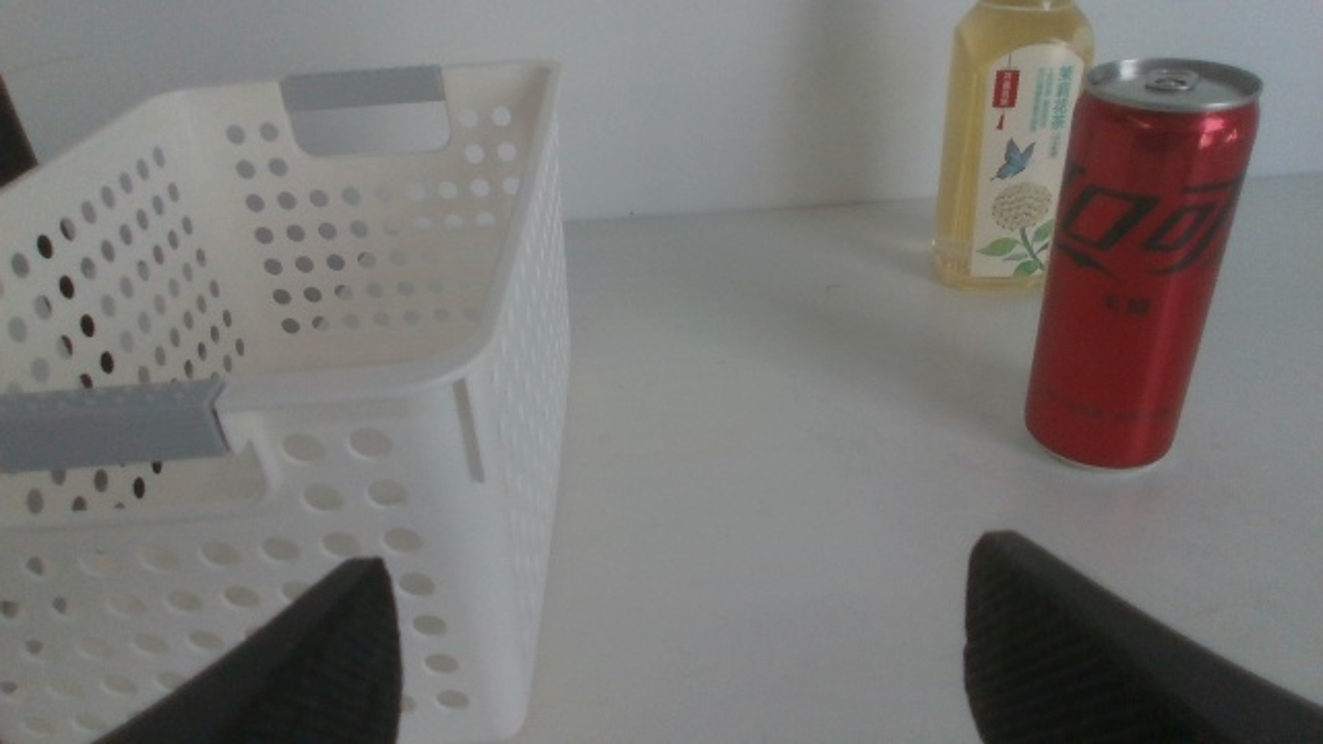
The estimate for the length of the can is 5.9 inches.
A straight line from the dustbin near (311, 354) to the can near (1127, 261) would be 14.8 inches long.
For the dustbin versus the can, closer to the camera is the can.
